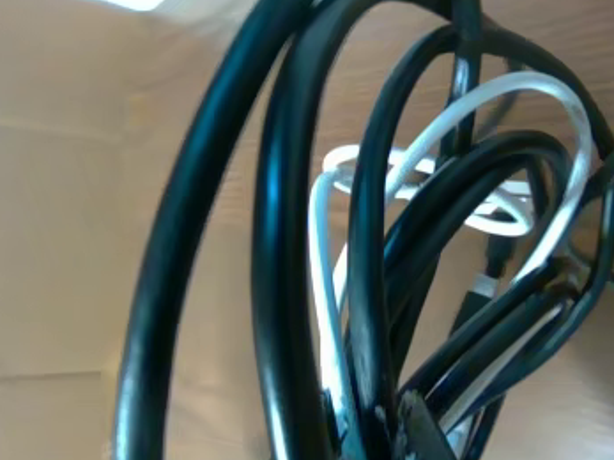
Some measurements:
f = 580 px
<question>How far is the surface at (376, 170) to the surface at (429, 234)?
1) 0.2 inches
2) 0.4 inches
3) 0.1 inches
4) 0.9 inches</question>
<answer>4)</answer>
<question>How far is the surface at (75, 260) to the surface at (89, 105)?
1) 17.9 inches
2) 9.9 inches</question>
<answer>2)</answer>
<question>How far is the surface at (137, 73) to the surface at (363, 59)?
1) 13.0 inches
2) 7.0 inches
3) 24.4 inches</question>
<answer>3)</answer>
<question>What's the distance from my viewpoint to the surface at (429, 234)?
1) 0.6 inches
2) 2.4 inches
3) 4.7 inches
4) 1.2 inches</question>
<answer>3)</answer>
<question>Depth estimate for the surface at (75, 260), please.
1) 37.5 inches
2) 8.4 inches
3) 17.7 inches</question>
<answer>1)</answer>
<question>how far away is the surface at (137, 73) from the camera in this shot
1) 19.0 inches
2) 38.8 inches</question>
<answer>2)</answer>
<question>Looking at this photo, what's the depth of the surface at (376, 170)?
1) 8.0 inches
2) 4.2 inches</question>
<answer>2)</answer>
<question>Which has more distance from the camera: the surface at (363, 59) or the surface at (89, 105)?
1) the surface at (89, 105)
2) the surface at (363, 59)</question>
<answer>1)</answer>
